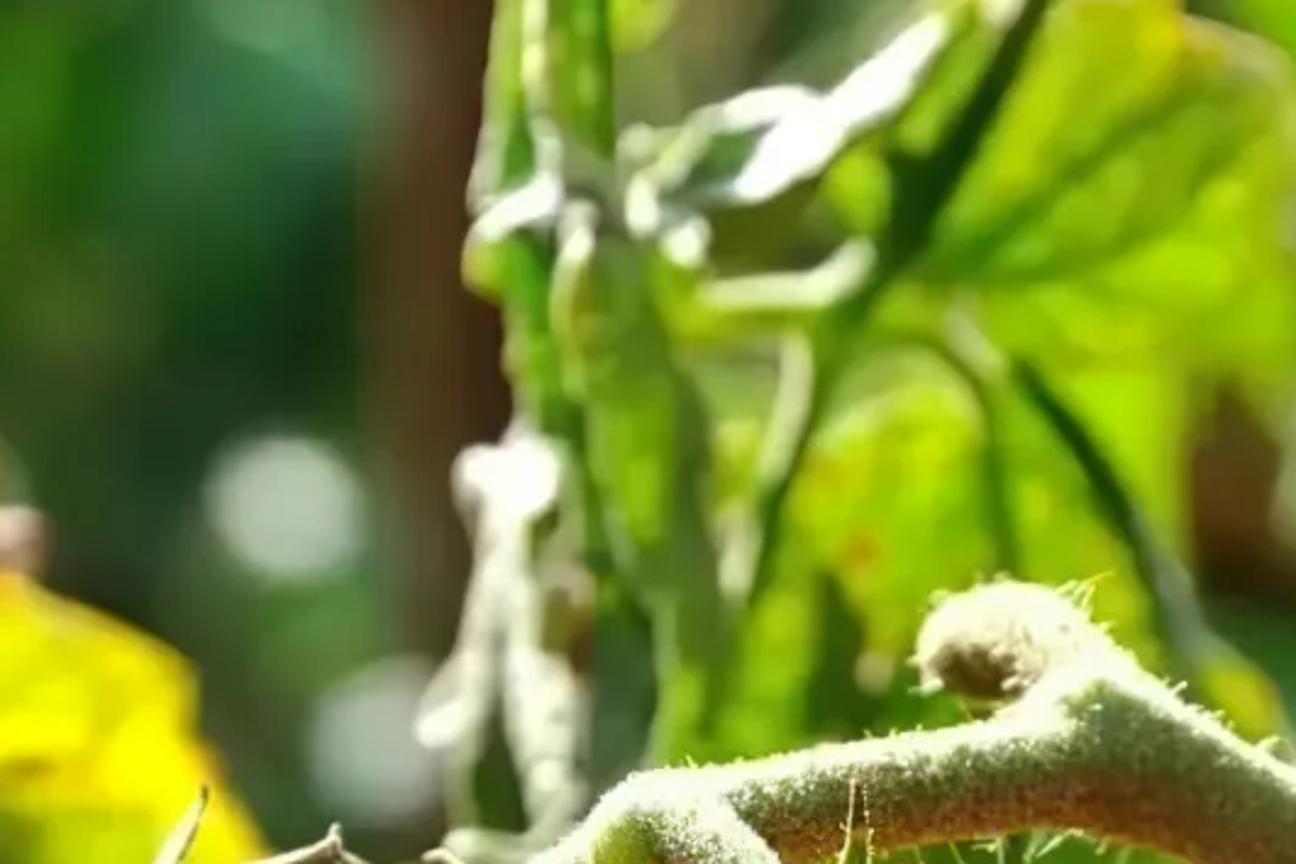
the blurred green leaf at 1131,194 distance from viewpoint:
16.4 in.
